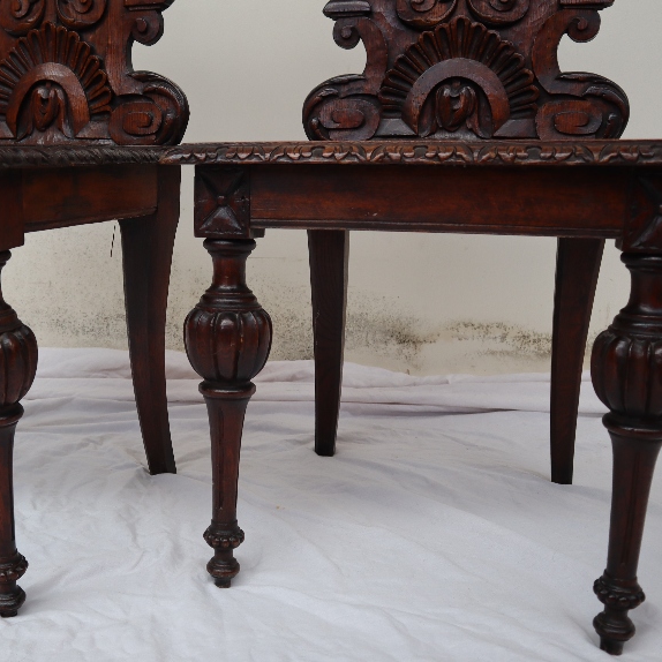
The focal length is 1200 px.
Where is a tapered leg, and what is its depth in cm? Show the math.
Location: (638, 421)
Endpoints: (610, 653), (659, 258)
Span in pixels = √((659 - 610)² + (653 - 258)²) = 398 px
True span ≈ 34.0 cm
Depth = focal length · true span / span in pixels = 1200 · 34.0 / 398 = 102.5 cm
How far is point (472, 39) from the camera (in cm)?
137.2
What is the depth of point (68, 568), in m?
1.254
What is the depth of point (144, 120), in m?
1.417
